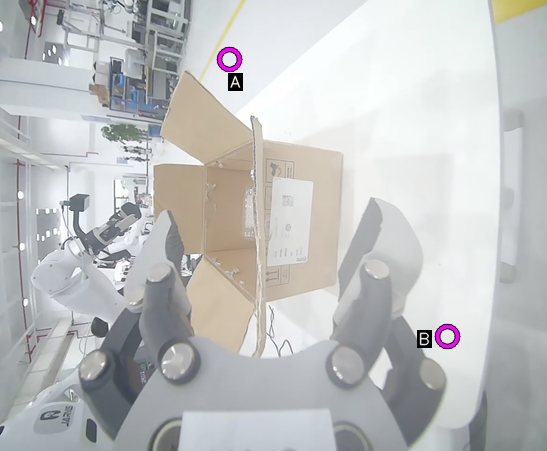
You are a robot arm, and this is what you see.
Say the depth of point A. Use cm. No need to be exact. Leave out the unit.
228
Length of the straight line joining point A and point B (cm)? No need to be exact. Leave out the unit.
288
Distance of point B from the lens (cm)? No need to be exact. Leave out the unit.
25
